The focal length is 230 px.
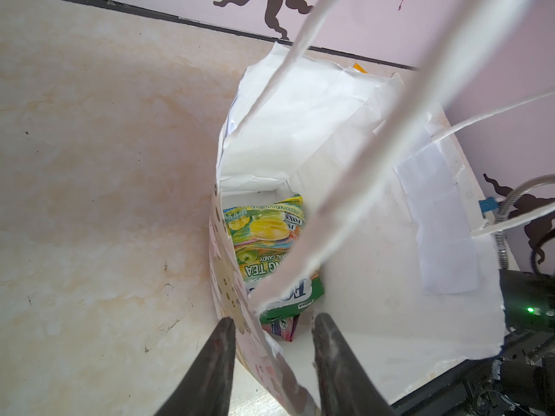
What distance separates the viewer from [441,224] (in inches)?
7.42

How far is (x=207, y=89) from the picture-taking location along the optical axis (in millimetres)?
431

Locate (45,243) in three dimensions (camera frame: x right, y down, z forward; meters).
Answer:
(-0.283, 0.041, 0.280)

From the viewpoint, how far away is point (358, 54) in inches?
26.63

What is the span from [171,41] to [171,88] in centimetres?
10.8

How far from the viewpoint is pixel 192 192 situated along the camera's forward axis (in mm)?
363

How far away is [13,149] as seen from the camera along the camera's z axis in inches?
11.59

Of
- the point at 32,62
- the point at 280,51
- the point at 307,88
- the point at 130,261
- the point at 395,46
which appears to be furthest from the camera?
the point at 395,46

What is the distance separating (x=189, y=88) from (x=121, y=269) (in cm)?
30.9

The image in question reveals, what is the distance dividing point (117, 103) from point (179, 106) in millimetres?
93

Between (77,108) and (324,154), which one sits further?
(77,108)

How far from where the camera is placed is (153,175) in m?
0.349

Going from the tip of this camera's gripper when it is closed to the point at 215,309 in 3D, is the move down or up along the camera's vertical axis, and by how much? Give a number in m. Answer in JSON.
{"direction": "down", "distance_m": 0.077}

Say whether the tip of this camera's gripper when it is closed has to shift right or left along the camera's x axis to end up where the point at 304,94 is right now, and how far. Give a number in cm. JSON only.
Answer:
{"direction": "right", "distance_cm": 2.4}

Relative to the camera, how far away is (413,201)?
204mm

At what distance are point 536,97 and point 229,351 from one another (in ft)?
2.890

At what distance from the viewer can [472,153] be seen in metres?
0.724

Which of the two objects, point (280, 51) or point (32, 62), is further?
point (32, 62)

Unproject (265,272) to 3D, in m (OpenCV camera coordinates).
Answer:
(-0.014, 0.071, 0.279)

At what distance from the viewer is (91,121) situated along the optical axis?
33.9cm

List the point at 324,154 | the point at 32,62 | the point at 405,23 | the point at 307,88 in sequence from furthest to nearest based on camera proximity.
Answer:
the point at 405,23, the point at 32,62, the point at 324,154, the point at 307,88

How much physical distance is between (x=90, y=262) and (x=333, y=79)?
34.0cm

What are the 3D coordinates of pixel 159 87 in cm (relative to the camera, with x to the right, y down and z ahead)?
(-20.8, -19.9, 39.7)

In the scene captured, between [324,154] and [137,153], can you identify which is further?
[137,153]

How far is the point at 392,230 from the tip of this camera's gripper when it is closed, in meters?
0.174

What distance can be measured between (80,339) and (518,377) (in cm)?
68.6

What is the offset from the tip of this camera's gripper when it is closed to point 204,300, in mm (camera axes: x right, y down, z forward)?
(-99, 73, 229)
